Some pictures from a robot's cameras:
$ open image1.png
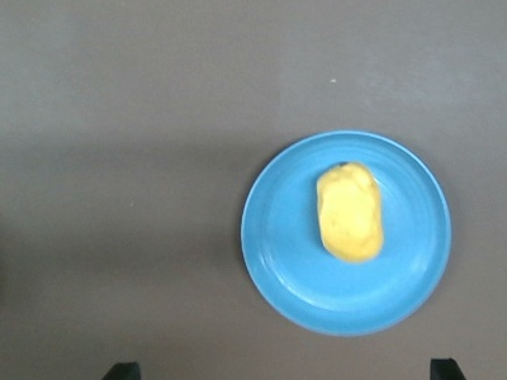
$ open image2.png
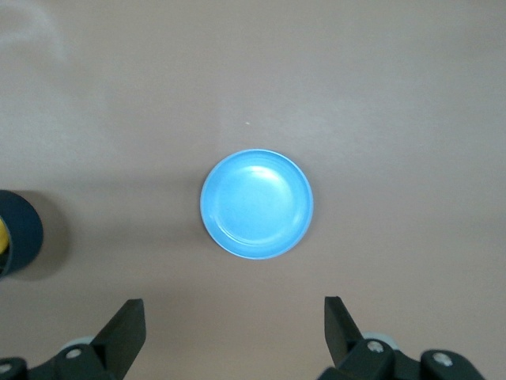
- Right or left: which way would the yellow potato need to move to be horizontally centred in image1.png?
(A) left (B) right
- A
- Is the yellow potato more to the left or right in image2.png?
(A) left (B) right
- A
